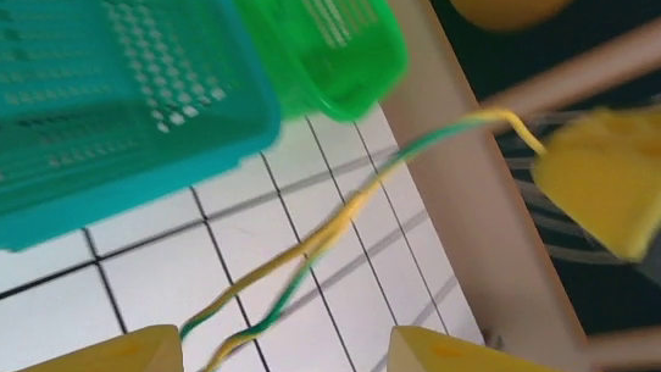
Q: side-to-side offset of the teal basket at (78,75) from fingertips
Report lengths in centimeters. Round it. Count right as positive.
A: -15
Q: How much more forward travel do the fingers need to be level with the teal basket? Report lengths in centimeters. Round it.
A: 28
